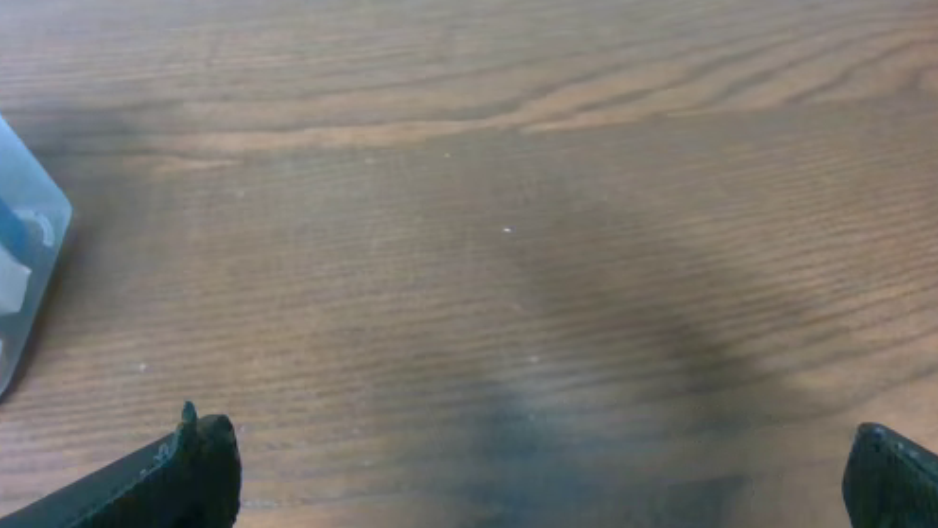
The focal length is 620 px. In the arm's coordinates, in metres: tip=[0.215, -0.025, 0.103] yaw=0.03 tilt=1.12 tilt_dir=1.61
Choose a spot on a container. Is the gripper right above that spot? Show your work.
Container: pixel (6, 209)
Where the gripper would land: below the image
Gap right in the image ≈ -0.208 m
Gap up in the image ≈ 0.126 m
Image right, in the arm's axes = (cos(yaw), sin(yaw)) = (cos(0.03), sin(0.03)) = (1.000, 0.030)
Image up, in the arm's axes = (-sin(yaw), cos(yaw)) = (-0.030, 1.000)
Move = gap right × image right + gap up × image up = -0.208 × (1.000, 0.030) + 0.126 × (-0.030, 1.000) = (-0.212, 0.120) m
Goal = tip + move = (0.215, -0.025) + (-0.212, 0.120) = (0.003, 0.095) m
Length of the move = √((-0.212)² + 0.120²) = 0.244 m
Lined up (within 0.02 m)? 0.244 ≥ 0.02, so no
